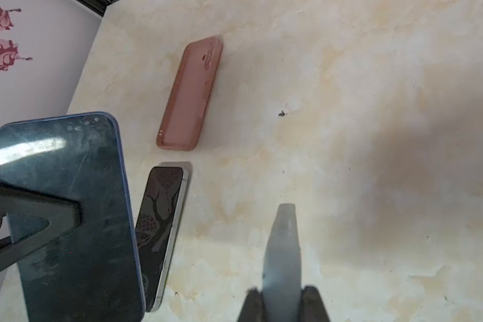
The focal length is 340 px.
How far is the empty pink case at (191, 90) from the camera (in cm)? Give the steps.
True span ≈ 15.4 cm
Edge pixels: (174, 150), (207, 38)
Span in the image = √((207 − 174)² + (150 − 38)²) = 117 px
Depth = focal length × true span / span in the image = 340 × 15.4 / 117 = 44.8 cm
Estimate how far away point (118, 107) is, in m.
0.572
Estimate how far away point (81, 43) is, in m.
0.785
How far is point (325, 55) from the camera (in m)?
0.360
